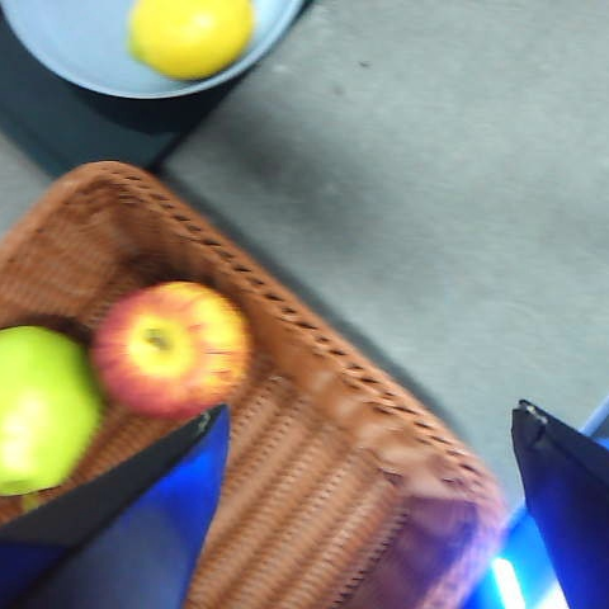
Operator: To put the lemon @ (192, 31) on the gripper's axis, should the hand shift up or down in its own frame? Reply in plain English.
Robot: In the tool frame, the vertical direction toward the lemon @ (192, 31) is up.
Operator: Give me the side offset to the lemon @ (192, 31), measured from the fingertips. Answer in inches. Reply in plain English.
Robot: With respect to the gripper tips, the lateral displacement of the lemon @ (192, 31) is 4.1 in to the left.
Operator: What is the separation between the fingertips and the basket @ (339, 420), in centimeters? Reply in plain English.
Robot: The Euclidean distance from the gripper fingertips to the basket @ (339, 420) is 20.7 cm.
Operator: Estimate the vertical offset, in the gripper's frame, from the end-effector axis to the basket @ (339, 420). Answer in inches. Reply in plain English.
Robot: In the tool frame, the vertical correction needed to align with the basket @ (339, 420) is 4.3 in down.
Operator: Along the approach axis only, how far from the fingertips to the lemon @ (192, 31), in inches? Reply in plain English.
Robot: The fingertips would come level with the lemon @ (192, 31) after a forward move of 10.0 in.
